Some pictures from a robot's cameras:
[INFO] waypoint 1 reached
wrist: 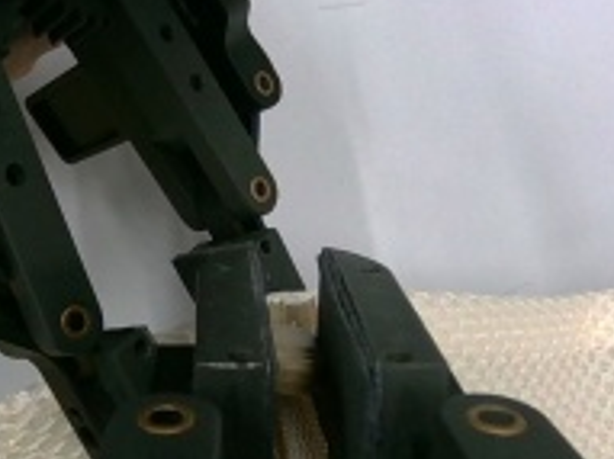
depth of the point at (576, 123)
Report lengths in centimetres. Approx. 20.2 centimetres.
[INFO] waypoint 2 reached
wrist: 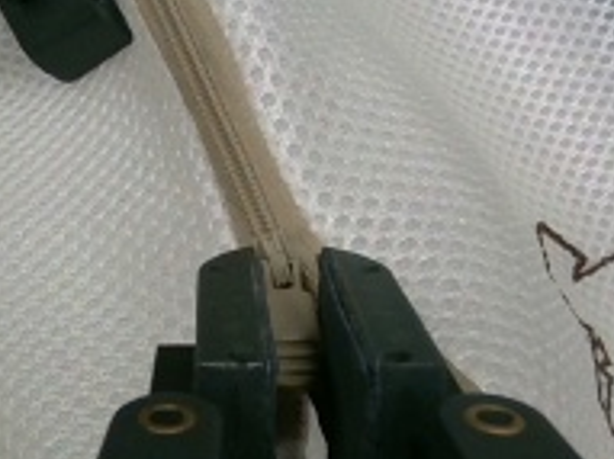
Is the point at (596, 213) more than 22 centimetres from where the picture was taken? No.
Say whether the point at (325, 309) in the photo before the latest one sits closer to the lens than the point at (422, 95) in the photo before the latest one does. Yes.
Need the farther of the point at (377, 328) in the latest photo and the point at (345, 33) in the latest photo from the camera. The point at (345, 33) in the latest photo.
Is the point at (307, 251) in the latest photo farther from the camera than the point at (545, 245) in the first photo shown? No.
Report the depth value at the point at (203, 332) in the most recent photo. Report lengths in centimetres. Approx. 7.8 centimetres.
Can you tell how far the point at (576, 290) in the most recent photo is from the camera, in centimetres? Approx. 16.9 centimetres.
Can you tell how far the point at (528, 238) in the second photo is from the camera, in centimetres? Approx. 16.7 centimetres.
